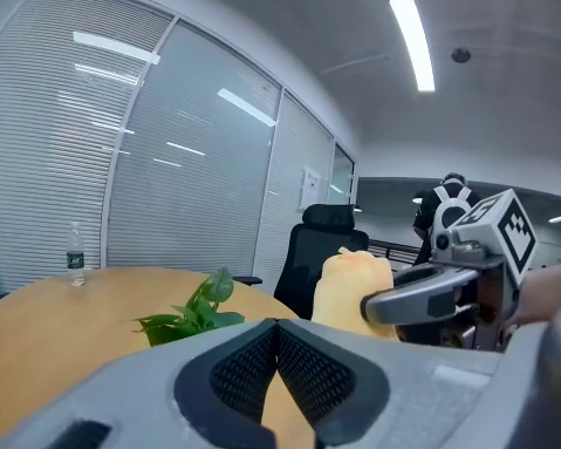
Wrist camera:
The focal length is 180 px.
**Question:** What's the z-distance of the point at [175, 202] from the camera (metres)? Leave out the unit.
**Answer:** 1.01

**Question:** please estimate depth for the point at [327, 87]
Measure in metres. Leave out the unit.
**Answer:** 2.18

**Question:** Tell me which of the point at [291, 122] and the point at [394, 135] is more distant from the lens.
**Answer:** point at [394, 135]

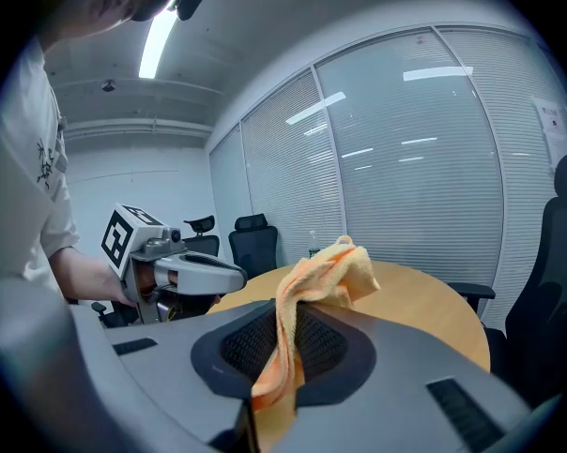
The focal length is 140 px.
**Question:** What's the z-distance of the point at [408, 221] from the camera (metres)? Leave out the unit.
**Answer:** 0.72

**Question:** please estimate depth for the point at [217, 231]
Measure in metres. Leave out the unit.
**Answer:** 2.56

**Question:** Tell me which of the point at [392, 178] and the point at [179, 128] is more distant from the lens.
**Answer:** point at [179, 128]

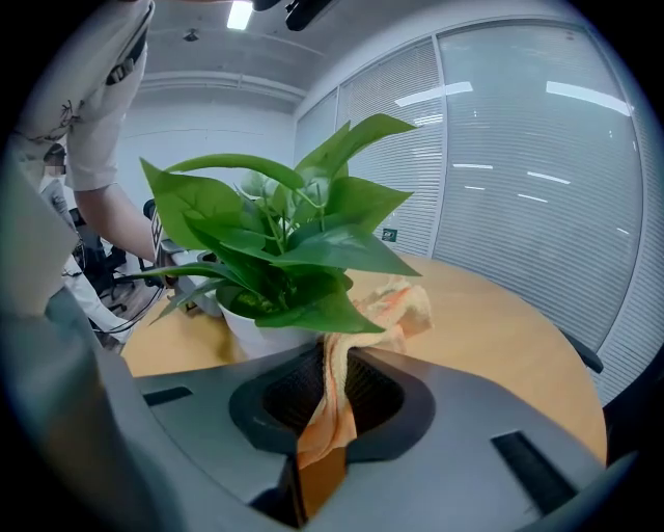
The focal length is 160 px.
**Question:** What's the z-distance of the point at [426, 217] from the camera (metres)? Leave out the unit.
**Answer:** 0.83

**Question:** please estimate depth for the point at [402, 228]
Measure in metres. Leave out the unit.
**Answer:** 0.98

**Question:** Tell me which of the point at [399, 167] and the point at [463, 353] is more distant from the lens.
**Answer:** point at [399, 167]

